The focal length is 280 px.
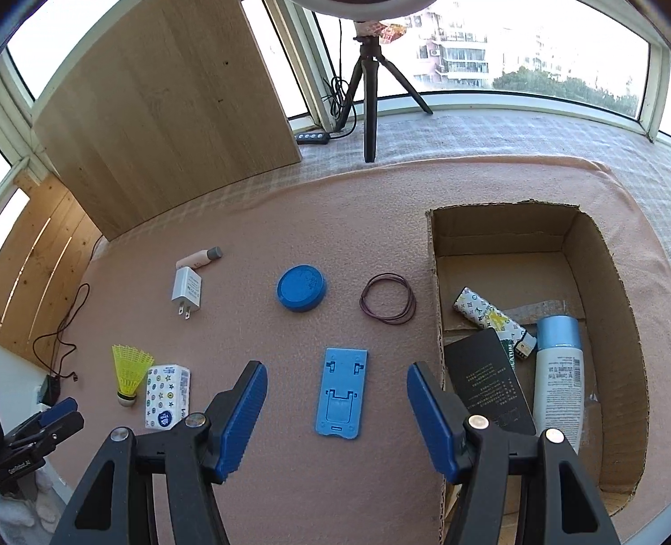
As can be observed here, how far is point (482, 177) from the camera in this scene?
1.020 ft

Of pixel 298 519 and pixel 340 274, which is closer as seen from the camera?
pixel 298 519

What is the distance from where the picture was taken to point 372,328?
0.24 m

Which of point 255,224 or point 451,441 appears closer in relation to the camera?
point 451,441

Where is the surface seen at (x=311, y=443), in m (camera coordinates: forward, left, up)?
(0.200, 0.021, -0.143)

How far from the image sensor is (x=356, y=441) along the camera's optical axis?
0.630 feet

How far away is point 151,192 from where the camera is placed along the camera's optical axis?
457 millimetres

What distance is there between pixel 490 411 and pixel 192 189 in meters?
0.56

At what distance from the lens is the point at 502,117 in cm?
39.3

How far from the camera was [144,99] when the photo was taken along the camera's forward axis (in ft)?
1.03

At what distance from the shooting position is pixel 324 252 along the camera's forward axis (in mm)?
307

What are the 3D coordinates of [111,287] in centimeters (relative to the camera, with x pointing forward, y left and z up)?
(42.4, 45.4, -1.8)

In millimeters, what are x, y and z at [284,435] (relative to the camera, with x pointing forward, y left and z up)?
(208, 45, -141)

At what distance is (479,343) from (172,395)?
0.956ft

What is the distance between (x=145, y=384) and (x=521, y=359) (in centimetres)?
41.9

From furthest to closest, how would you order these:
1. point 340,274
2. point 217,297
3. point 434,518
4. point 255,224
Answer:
point 255,224
point 217,297
point 340,274
point 434,518

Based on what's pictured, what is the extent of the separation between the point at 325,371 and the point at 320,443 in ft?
0.21

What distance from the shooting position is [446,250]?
0.25 m

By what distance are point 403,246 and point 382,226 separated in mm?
37

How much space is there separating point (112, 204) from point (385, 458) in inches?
26.89

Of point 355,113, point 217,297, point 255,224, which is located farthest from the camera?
point 355,113

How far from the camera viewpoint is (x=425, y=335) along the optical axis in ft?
0.74
